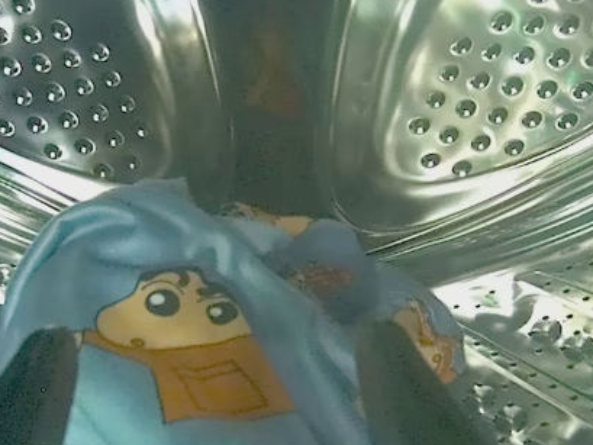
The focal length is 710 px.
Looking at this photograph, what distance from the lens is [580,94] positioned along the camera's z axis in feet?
0.988

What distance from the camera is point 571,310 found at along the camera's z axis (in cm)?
30.7

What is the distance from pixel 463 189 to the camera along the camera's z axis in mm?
331

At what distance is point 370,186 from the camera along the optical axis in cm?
33.6

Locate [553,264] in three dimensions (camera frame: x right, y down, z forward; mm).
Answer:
(111, 19, 319)

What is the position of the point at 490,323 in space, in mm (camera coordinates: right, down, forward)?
(86, 47, 326)

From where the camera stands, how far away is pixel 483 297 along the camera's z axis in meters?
0.331

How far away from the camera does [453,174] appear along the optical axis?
32.9 cm

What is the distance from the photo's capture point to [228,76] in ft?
1.003

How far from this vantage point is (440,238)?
13.28 inches
